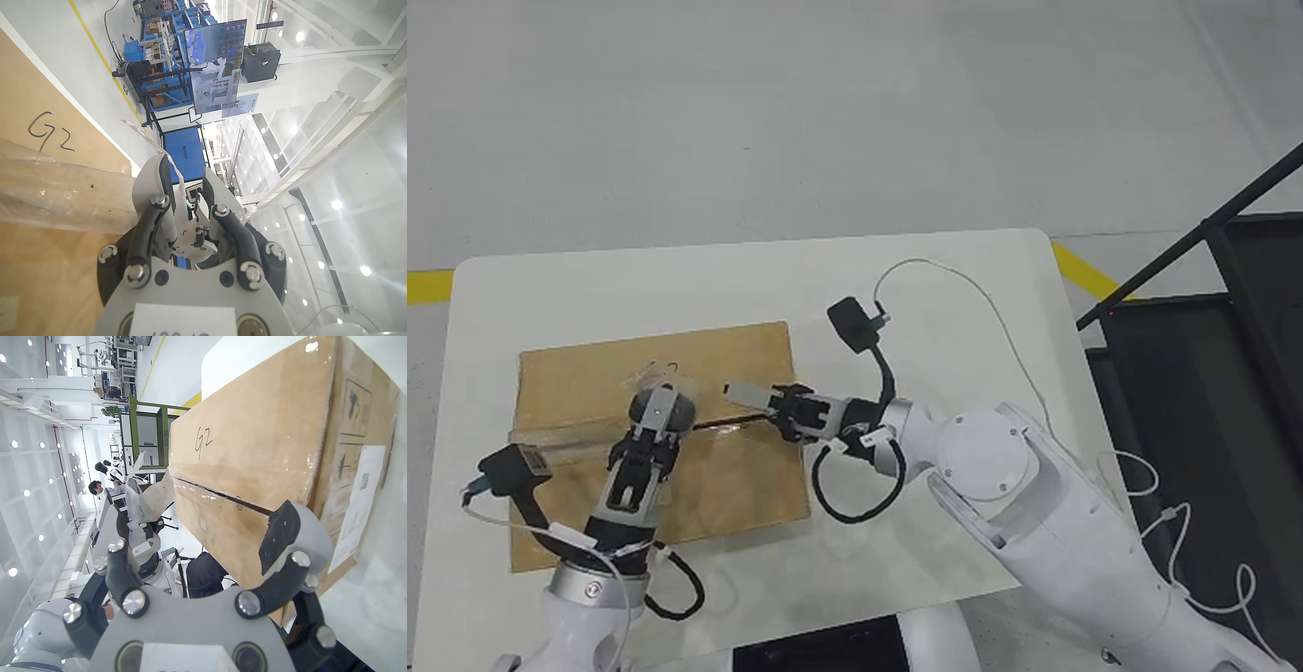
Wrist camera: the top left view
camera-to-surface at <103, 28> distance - 1.86 m
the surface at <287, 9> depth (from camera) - 4.73 m
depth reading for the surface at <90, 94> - 1.42 m
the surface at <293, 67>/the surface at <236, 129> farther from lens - The surface at <236, 129>
